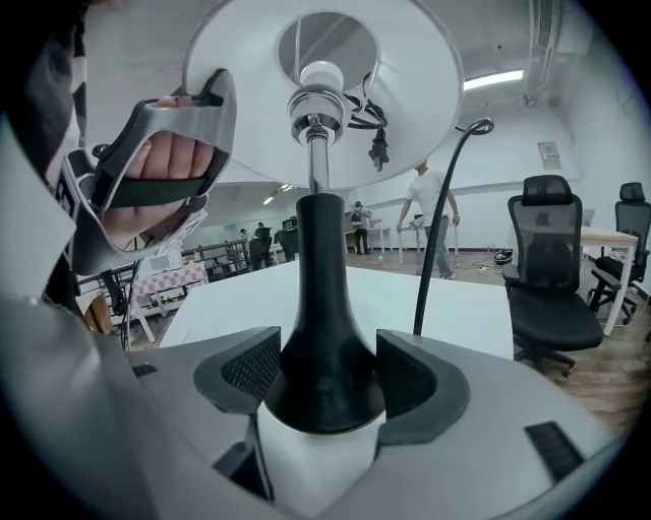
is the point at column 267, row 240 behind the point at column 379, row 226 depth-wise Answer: No.
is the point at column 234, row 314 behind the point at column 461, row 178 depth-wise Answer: No.
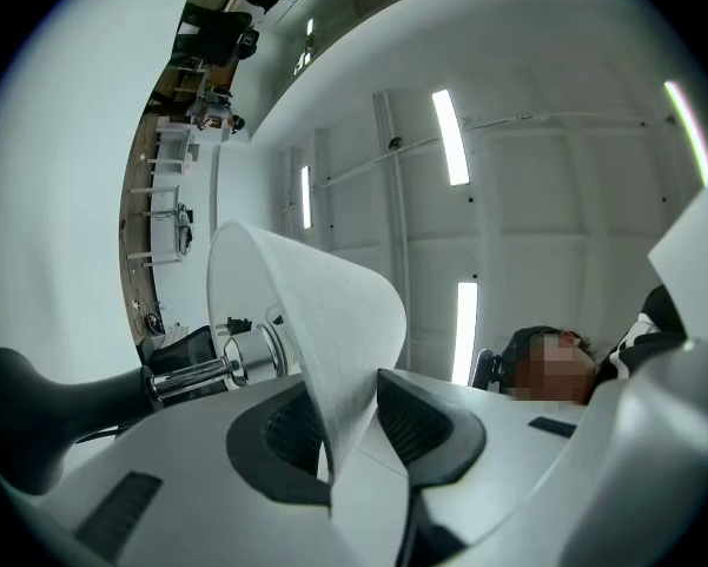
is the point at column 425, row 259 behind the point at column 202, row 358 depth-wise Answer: Yes.
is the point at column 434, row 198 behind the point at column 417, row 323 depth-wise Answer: No.
